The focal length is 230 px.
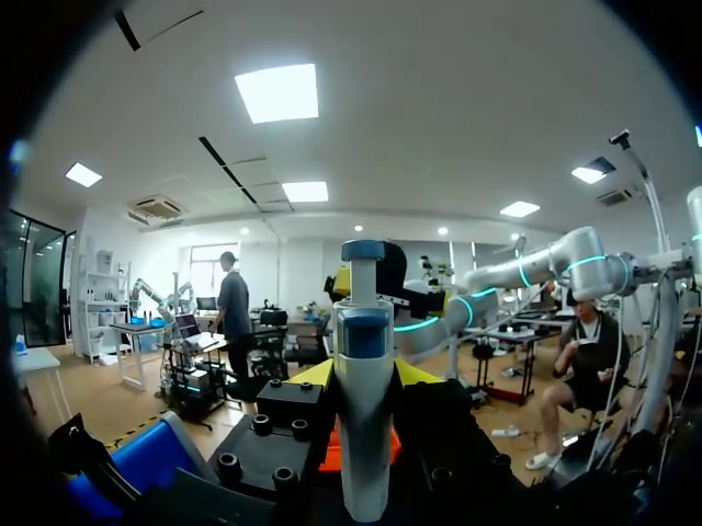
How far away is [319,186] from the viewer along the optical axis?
9.665ft

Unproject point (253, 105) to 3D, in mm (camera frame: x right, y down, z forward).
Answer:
(-836, -1305, 1305)

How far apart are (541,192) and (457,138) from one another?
2.051m

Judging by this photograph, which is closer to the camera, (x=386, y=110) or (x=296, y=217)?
(x=386, y=110)

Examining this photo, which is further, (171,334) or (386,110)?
(171,334)

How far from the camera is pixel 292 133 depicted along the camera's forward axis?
1817 millimetres

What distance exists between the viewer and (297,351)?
8.256 ft

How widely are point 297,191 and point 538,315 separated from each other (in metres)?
4.071

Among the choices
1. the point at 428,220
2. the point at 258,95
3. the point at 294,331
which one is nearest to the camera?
the point at 258,95

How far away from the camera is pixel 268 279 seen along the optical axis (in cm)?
500.1

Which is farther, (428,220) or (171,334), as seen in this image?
(428,220)

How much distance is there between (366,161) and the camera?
244.0 centimetres

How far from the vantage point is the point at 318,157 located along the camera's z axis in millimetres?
2285

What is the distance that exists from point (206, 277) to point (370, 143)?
16.852ft

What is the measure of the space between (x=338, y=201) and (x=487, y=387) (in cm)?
333.8

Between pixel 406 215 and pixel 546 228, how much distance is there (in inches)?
150.08

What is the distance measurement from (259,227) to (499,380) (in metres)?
4.753

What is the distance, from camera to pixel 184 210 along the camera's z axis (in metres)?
3.069

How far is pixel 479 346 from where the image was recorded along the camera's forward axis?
12.280 feet

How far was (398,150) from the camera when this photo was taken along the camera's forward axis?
2.217 metres

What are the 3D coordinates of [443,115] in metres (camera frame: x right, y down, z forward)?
(0.713, -1.389, 1.601)

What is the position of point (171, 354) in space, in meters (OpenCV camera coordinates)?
(-1.612, 0.681, 1.392)

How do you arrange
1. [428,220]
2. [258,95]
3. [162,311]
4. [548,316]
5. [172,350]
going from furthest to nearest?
1. [428,220]
2. [548,316]
3. [162,311]
4. [172,350]
5. [258,95]
